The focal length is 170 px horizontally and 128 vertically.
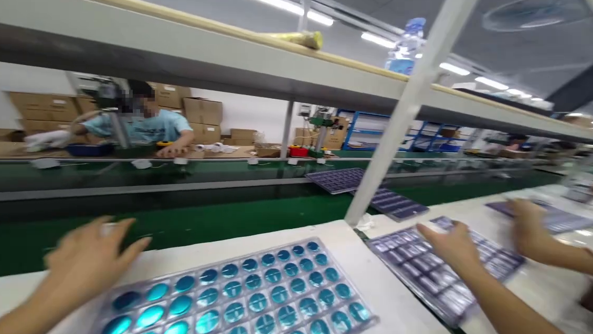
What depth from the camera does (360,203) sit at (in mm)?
452

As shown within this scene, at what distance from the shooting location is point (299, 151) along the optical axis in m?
1.12

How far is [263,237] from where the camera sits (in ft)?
1.34

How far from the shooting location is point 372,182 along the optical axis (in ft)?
1.36

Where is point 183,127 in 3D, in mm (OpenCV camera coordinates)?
(-787, -364, 1144)

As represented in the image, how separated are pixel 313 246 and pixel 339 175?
52.0 centimetres

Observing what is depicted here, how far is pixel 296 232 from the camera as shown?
0.44 meters

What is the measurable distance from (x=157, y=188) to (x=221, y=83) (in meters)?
0.76

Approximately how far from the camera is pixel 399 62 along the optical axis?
0.38 metres

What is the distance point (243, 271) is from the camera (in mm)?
320

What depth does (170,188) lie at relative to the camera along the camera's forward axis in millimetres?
870

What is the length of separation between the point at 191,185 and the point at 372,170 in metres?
0.91

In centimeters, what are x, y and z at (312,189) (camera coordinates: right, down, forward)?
(7.3, 13.1, 73.3)

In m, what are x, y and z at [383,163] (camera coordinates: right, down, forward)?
(0.205, -0.012, 0.388)

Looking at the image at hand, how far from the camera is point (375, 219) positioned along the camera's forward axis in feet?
1.74
